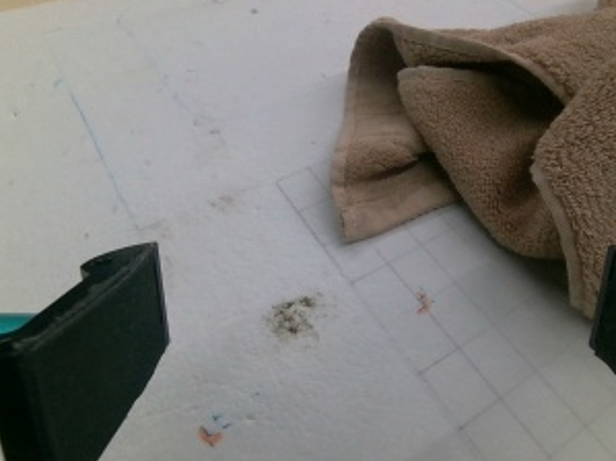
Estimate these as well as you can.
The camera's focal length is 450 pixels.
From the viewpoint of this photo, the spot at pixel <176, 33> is 12.9 in away.
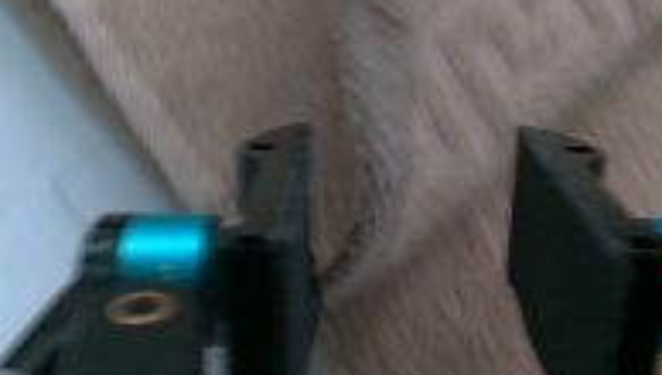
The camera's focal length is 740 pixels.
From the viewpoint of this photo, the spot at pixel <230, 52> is 6.4 in away.
